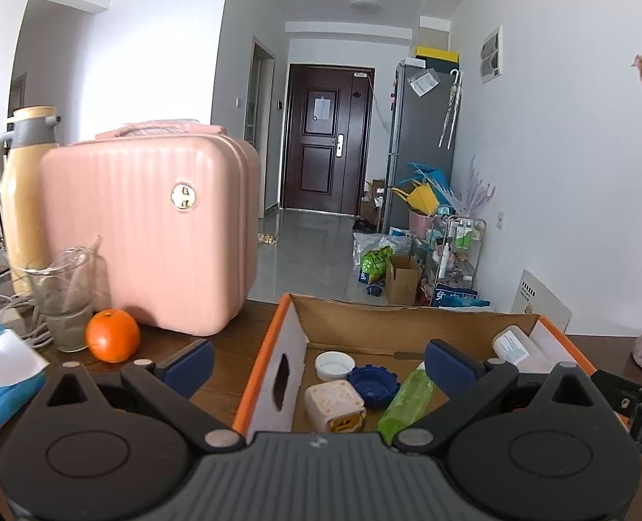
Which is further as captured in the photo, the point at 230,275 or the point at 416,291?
the point at 416,291

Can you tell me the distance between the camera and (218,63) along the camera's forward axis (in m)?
2.242

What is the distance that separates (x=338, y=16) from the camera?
3319 mm

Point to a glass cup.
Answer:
[63, 297]

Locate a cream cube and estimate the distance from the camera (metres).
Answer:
(335,408), 0.256 metres

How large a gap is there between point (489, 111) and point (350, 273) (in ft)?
5.470

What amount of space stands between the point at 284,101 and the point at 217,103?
207.2 centimetres

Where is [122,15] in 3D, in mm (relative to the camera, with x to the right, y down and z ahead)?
(-1878, -2327, 2048)

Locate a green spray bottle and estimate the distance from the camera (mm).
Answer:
(406, 401), 273 mm

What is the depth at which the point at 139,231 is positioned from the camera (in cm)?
32.7

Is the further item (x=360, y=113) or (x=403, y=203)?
(x=360, y=113)

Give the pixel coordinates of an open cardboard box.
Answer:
(273, 346)

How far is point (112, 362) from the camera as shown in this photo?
302 millimetres

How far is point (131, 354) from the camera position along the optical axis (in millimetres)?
319

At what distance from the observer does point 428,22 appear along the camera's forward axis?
108.08 inches

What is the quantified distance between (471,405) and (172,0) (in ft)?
10.722

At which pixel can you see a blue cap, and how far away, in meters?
(373, 381), 0.314 meters

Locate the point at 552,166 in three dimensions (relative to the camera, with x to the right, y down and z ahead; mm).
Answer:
(943, -382, 1070)

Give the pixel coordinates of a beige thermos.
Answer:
(25,187)

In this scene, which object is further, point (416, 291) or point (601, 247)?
point (416, 291)

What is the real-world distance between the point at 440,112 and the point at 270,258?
1.975 meters

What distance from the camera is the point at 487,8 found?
1.599 meters

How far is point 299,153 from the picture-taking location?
4.497m
